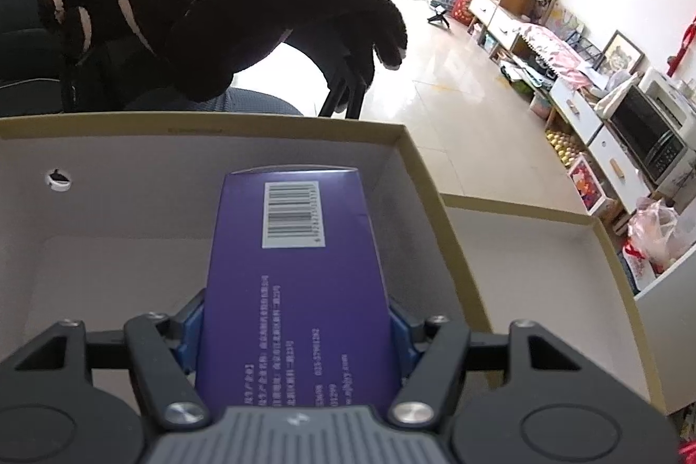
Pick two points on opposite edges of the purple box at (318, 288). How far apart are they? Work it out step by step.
True size ≈ 5.6 cm
Endpoints: (204, 290), (384, 287)
Apparent size = sqrt((384 - 204)^2 + (290 - 287)^2) = 180 px
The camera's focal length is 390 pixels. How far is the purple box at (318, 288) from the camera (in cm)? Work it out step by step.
Distance = focal length * true size / apparent size = 390 * 5.6 / 180 = 12.1 cm
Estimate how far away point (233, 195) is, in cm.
14.8
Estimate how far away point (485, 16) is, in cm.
253.4
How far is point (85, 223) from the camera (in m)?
0.236
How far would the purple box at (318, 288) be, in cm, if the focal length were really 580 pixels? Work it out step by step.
Distance = focal length * true size / apparent size = 580 * 5.6 / 180 = 18.0 cm
